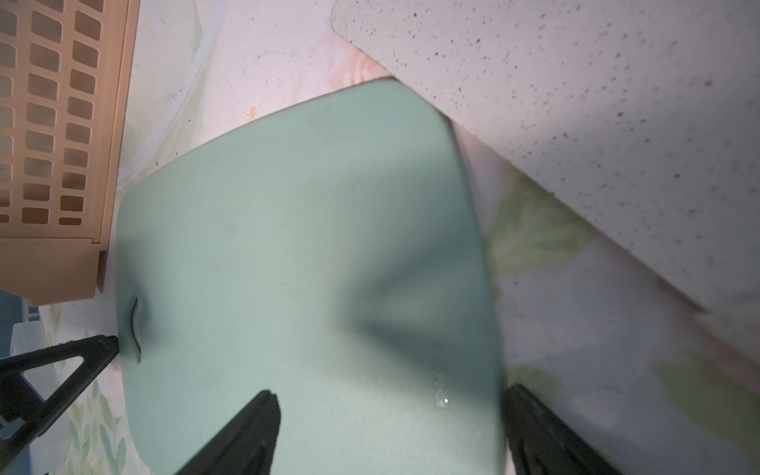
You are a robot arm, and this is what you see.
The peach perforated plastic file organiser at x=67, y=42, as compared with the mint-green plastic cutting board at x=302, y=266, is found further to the left in the image.
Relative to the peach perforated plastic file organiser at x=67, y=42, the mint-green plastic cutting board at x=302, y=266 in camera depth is closer.
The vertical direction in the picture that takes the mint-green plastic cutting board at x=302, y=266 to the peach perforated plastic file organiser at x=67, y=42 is up.
